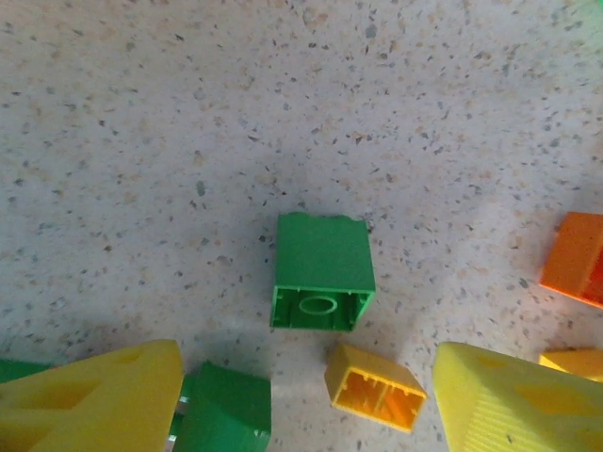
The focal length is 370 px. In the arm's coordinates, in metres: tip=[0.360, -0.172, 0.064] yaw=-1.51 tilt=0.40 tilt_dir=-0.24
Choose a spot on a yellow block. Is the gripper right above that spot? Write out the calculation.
Yellow block: at (371, 386)
Where the gripper would land: (293, 311)
Offset right in the image: about 0.026 m
Offset up in the image: about -0.026 m
Image right, in the arm's axes = (cos(yaw), sin(yaw)) = (cos(-1.51), sin(-1.51)) = (0.061, -0.998)
Image up, in the arm's axes = (-sin(yaw), cos(yaw)) = (0.998, 0.061)
Move = offset right * image right + offset up * image up = 0.026 * (0.061, -0.998) + (-0.026) * (0.998, 0.061) = (-0.024, -0.028) m
Target = tip + move = (0.360, -0.172) + (-0.024, -0.028) = (0.336, -0.200) m
Distance to move = sqrt((-0.024)^2 + (-0.028)^2) = 0.037 m
Lined up (within 0.02 m)? 0.037 >= 0.02, so no
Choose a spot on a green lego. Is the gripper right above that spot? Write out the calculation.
Green lego: at (325, 278)
Where the gripper would land: (293, 311)
Offset right in the image: about 0.009 m
Offset up in the image: about 0.015 m
Image right, in the arm's axes = (cos(yaw), sin(yaw)) = (cos(-1.51), sin(-1.51)) = (0.061, -0.998)
Image up, in the arm's axes = (-sin(yaw), cos(yaw)) = (0.998, 0.061)
Move = offset right * image right + offset up * image up = 0.009 * (0.061, -0.998) + 0.015 * (0.998, 0.061) = (0.016, -0.008) m
Target = tip + move = (0.360, -0.172) + (0.016, -0.008) = (0.376, -0.180) m
Distance to move = sqrt(0.016^2 + (-0.008)^2) = 0.018 m
Lined up (within 0.02 m)? 0.018 < 0.02, so yes
